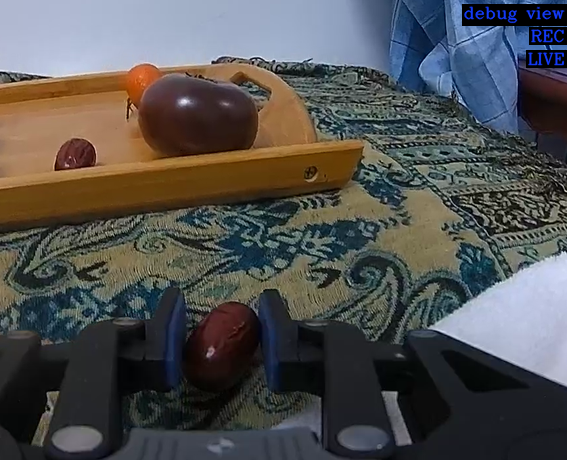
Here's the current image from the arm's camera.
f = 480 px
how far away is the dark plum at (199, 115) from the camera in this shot 9in
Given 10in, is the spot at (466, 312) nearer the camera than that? Yes
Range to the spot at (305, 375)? 4in
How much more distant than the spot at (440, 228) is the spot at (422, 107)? 10in
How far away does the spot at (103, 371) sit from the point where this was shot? 3in
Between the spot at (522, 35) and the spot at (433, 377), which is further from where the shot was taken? The spot at (522, 35)
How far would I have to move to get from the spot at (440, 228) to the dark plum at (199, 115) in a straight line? 5in
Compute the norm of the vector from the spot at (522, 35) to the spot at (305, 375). 32in
